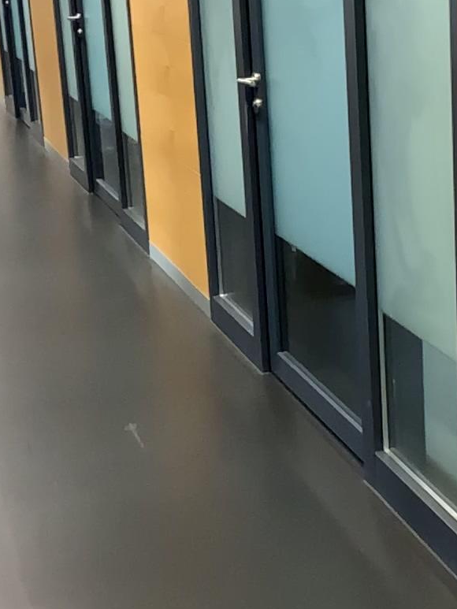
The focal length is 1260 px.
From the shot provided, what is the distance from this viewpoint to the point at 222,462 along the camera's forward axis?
3.60 metres

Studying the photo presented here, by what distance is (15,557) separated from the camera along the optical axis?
10.4 ft

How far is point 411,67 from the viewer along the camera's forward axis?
2877 mm

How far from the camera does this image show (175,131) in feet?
16.3

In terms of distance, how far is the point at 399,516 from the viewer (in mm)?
3205

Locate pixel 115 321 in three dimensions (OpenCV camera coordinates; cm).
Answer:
(-42, 6, 478)

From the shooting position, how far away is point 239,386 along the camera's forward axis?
4.13 m

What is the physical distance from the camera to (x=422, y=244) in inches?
118

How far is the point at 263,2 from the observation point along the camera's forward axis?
3845 mm

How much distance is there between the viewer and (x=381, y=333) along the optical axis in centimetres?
392
